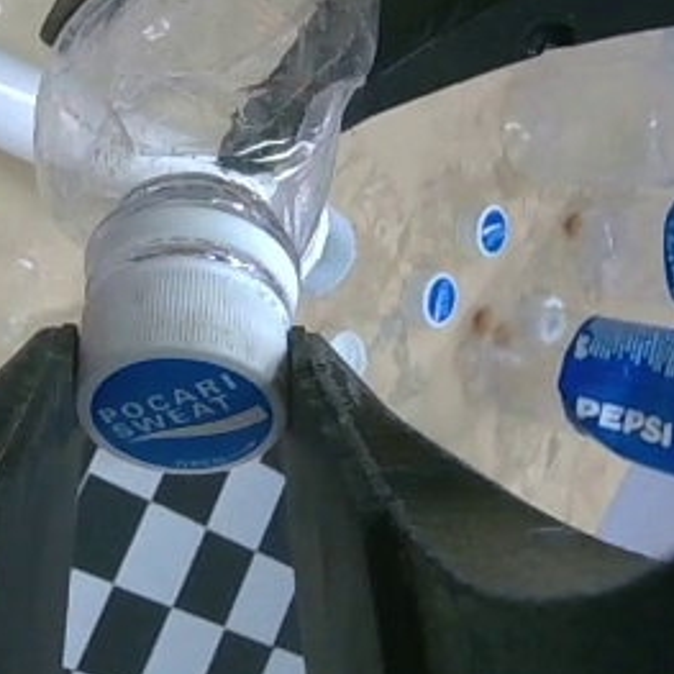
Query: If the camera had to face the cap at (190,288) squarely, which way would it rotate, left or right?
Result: Left
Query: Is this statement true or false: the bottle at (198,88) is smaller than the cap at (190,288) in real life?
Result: False
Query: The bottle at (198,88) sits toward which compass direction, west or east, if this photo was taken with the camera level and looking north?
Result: West
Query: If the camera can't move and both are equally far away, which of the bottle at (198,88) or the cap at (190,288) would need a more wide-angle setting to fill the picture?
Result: The bottle
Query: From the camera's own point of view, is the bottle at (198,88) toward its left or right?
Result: Left
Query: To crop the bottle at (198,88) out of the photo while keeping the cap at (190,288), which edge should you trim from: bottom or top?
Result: Top
